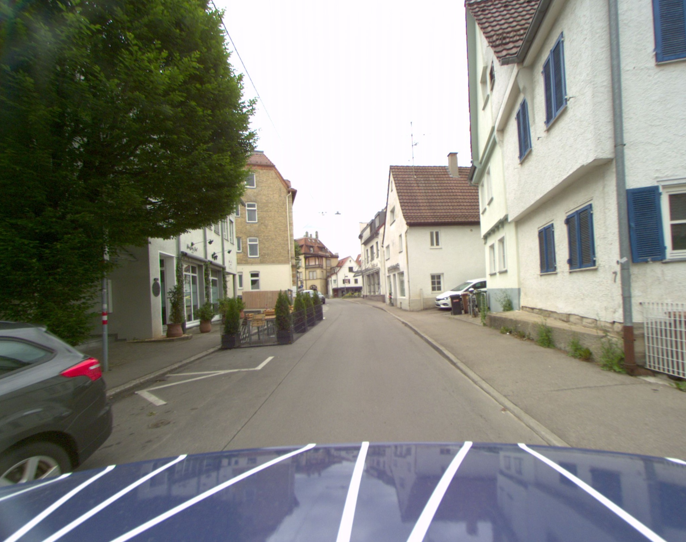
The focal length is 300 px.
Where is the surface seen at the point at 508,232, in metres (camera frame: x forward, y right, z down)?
(9.51, 5.38, -1.23)

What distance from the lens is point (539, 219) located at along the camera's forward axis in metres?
7.12

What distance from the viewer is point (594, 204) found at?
4.72 m

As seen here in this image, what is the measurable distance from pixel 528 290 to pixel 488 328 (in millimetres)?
1573

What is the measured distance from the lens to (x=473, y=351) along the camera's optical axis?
6.61 m

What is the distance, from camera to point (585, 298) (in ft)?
16.5

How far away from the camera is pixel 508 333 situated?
24.6ft

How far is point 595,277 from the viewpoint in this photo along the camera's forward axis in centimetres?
466

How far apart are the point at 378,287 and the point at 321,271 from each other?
41749 millimetres

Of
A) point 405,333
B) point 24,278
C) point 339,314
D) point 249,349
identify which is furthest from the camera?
point 339,314

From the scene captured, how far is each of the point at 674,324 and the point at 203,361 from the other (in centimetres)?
917

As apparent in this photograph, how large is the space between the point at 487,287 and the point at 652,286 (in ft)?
31.2

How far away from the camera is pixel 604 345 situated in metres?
4.29

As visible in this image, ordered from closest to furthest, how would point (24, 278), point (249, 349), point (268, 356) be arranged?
point (24, 278)
point (268, 356)
point (249, 349)

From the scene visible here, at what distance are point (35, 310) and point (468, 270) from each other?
17250 mm

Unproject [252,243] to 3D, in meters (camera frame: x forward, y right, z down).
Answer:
(30.60, -8.63, -2.60)

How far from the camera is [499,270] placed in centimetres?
1086

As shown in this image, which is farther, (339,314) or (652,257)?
(339,314)

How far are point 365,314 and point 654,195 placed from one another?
1503 cm

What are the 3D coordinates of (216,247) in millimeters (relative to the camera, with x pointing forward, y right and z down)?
(17093, -6676, -1231)

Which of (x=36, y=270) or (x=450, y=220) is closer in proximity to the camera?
(x=36, y=270)

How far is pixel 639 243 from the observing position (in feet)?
12.9

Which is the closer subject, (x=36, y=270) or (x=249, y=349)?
(x=36, y=270)
